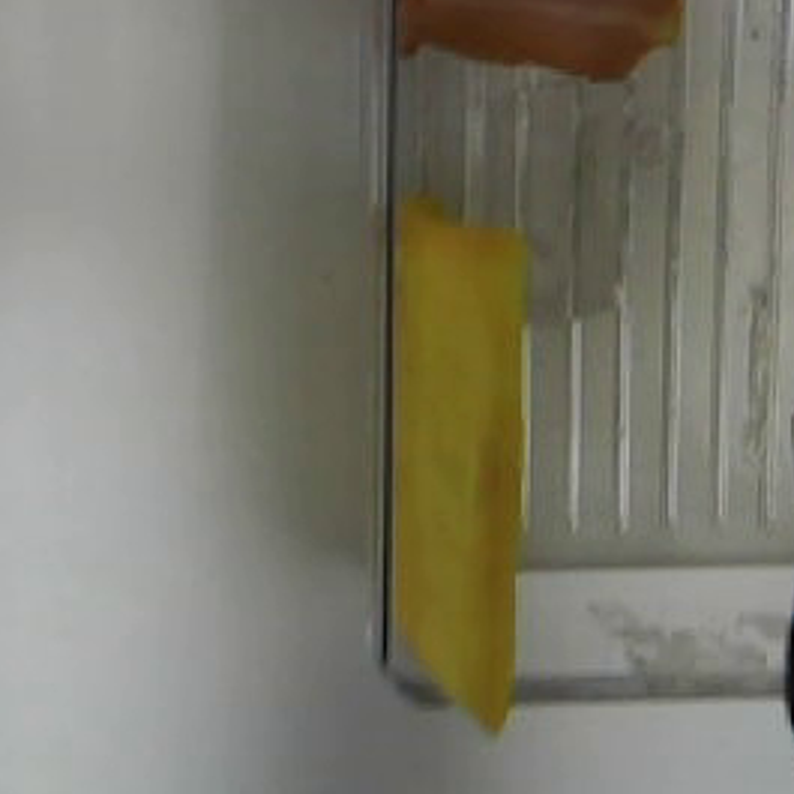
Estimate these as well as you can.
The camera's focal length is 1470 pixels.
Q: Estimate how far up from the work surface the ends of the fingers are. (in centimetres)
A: 20 cm.
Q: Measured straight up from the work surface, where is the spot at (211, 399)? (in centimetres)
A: 0 cm.
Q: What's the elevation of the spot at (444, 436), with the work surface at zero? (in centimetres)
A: 7 cm.
